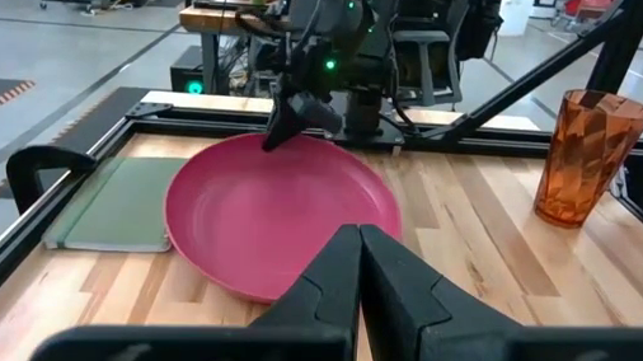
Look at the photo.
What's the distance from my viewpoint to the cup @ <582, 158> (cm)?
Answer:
47.3 centimeters.
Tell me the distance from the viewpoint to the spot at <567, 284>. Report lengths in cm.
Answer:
42.9 centimeters.
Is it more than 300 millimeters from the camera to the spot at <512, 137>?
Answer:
Yes.
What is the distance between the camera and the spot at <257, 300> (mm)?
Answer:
365 millimeters.
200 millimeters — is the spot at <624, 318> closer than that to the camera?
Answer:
No.
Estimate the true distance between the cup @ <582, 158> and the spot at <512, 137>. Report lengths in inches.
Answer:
9.2 inches.
